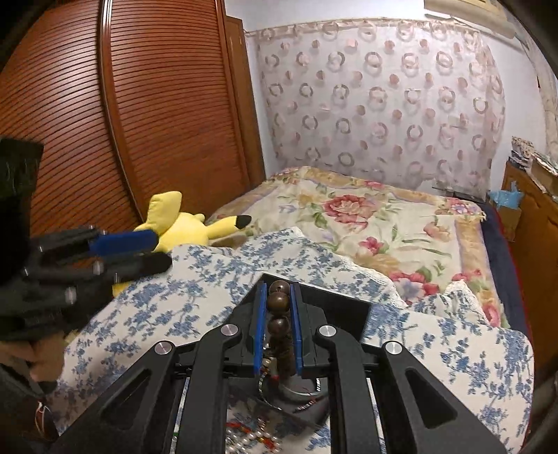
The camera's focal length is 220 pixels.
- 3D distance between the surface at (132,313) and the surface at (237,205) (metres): 0.834
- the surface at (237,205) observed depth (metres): 1.067
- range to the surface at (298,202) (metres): 1.091
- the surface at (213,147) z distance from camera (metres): 1.038
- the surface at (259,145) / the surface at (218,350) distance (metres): 2.220
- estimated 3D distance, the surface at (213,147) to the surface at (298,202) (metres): 0.538
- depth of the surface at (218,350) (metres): 0.065
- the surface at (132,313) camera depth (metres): 0.282
